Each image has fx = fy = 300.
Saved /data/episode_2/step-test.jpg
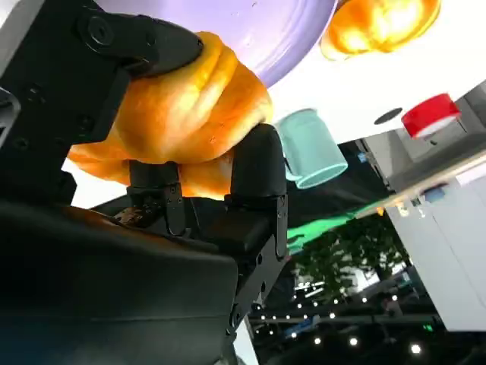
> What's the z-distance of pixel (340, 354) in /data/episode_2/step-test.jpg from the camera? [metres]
About 4.10m.
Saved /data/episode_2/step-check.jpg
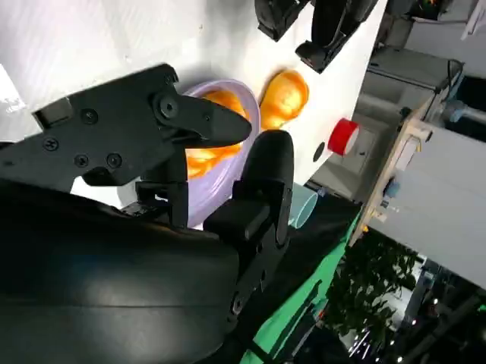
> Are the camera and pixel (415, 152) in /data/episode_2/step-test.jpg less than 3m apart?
Yes.
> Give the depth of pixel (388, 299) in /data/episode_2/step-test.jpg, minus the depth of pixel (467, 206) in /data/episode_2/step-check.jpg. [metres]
2.24m.
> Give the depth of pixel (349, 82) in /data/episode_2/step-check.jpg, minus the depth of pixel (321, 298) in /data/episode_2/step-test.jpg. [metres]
-3.73m.
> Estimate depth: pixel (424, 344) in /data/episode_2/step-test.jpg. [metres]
About 3.55m.
